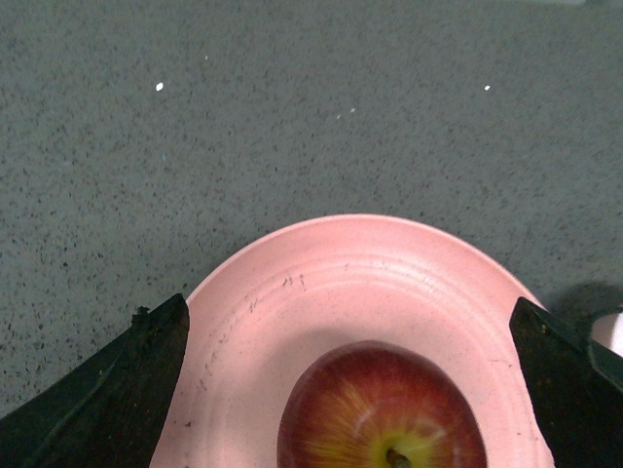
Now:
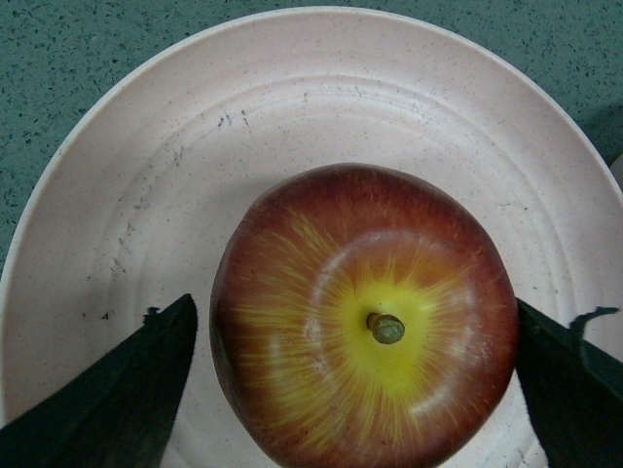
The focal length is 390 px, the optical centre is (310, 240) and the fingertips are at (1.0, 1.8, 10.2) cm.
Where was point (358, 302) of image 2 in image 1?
[382, 444]
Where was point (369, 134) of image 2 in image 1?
[391, 297]
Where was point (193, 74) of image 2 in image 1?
[272, 251]
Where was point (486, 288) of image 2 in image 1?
[464, 440]
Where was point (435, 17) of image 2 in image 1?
[443, 210]
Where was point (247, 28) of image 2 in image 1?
[312, 226]
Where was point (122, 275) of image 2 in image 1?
[203, 392]
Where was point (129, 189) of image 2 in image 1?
[217, 328]
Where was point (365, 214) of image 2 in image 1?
[389, 387]
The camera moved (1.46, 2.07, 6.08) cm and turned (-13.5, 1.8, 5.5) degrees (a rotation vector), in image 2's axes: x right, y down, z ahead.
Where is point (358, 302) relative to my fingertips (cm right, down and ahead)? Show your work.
Match in image 1: (382, 444)
Lens distortion: small, but the parallax is too slight for a reliable depth
Depth: about 8.0 cm
Right of the camera = (x - centre x) * depth / focal length = (358 - 310) * 8.0 / 390 = 1.0 cm
Down from the camera = (y - centre y) * depth / focal length = (302 - 240) * 8.0 / 390 = 1.3 cm
From the fingertips = (right, down, depth) - fingertips = (1.0, 1.3, 8.0) - (1.0, 1.8, 10.2) = (0.0, -0.5, -2.2) cm
Would the fingertips close on that exact spot? maybe
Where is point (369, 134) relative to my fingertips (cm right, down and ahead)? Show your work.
Match in image 1: (391, 297)
Lens distortion: small
Corrected for the turn = (391, 297) rotated by (13.5, -1.8, -5.5) degrees = (379, 197)
Disparity in y = 197 - 134 = 63 px
Pixels from centre = 197 - 240 = -43 px
Depth = (focal length * move down - pixels from centre * move ahead) / disparity = (390 * 2.07 - (-43) * 6.08) / 63 = (807.3 - (-261.44)) / 63 = 1068.74 / 63 = 17.0 cm
Right of the camera = (x - centre x) * depth / focal length = (369 - 310) * 17.0 / 390 = 2.6 cm
Down from the camera = (y - centre y) * depth / focal length = (134 - 240) * 17.0 / 390 = -4.6 cm
From the fingertips = (right, down, depth) - fingertips = (2.6, -4.6, 17.0) - (1.0, 1.8, 10.2) = (1.6, -6.4, 6.8) cm
Would the fingertips close on that exact spot? no
